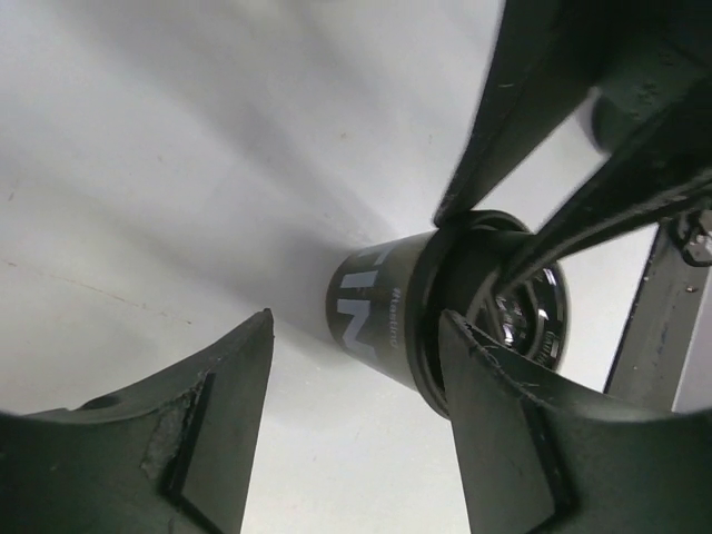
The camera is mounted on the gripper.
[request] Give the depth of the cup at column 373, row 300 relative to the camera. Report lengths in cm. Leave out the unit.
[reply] 19.6
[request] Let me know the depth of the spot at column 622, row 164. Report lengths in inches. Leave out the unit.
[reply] 4.5
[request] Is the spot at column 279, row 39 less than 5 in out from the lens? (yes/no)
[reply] No.
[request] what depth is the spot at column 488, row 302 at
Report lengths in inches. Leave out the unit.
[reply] 6.4
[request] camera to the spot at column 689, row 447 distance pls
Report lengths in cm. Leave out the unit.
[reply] 4.2
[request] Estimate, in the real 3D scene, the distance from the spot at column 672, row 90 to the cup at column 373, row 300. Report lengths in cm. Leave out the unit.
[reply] 12.9
